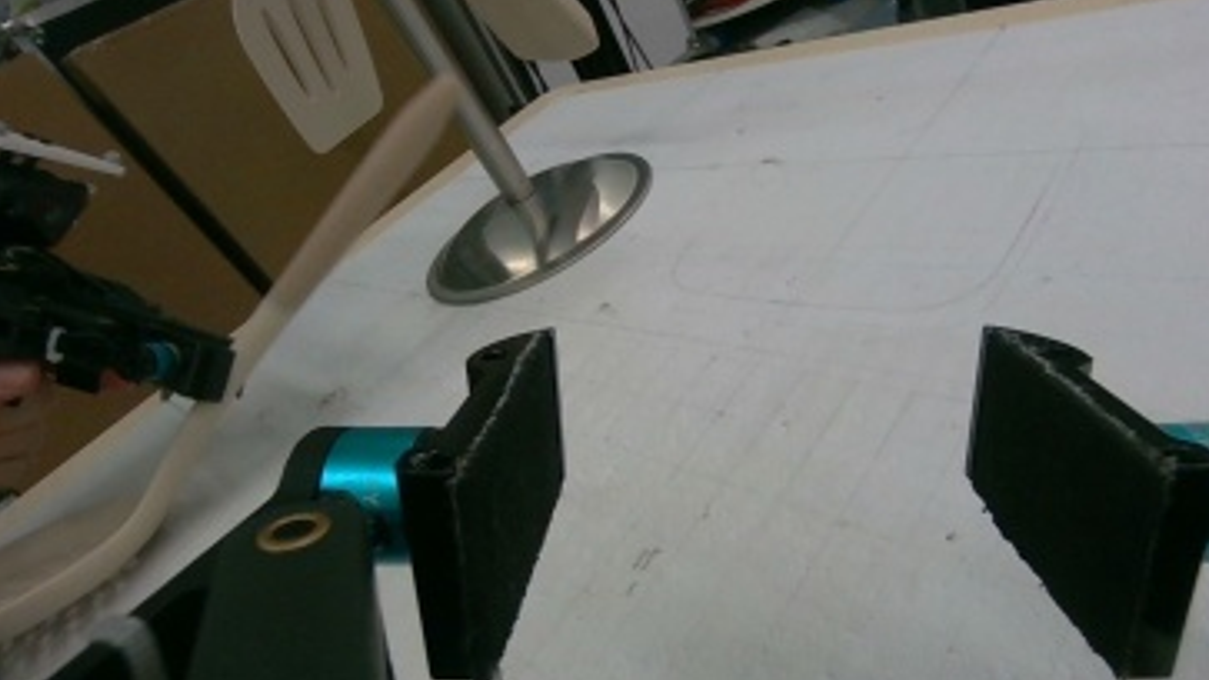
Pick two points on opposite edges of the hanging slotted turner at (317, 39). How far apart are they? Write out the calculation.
Real span ≈ 6.1 cm
Opposite edges: (255, 63), (361, 23)
Span in the image = sqrt((361 - 255)^2 + (63 - 23)^2) = 113 px
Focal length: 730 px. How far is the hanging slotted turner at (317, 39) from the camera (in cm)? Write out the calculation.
Depth = focal length * real span / span in the image = 730 * 6.1 / 113 = 39.4 cm
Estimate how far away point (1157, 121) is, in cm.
26.4
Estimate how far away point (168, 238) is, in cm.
163.3
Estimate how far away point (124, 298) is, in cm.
32.7
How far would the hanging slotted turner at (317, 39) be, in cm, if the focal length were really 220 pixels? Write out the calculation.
Depth = focal length * real span / span in the image = 220 * 6.1 / 113 = 11.9 cm
